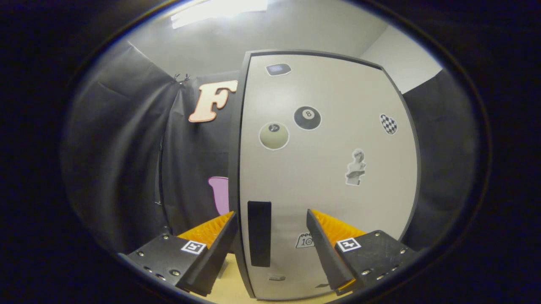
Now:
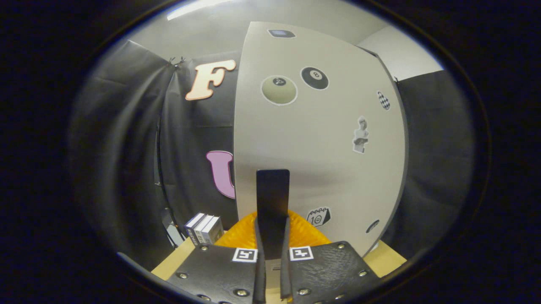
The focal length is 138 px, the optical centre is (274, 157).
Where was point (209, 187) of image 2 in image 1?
[211, 211]
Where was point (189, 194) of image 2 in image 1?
[190, 217]
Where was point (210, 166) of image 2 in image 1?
[211, 192]
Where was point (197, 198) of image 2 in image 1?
[197, 221]
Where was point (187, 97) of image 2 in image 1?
[191, 119]
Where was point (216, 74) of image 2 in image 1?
[220, 96]
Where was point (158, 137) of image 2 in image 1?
[160, 157]
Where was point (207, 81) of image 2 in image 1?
[210, 102]
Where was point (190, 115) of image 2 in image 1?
[193, 138]
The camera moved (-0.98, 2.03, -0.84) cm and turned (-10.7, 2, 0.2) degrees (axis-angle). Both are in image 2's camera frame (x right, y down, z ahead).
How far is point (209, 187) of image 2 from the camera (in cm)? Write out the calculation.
Match in image 1: (211, 211)
Lens distortion: too large to triangulate
Depth ~ 57.0 cm
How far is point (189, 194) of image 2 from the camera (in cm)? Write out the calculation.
Match in image 1: (190, 217)
Lens distortion: too large to triangulate
Depth ~ 56.6 cm
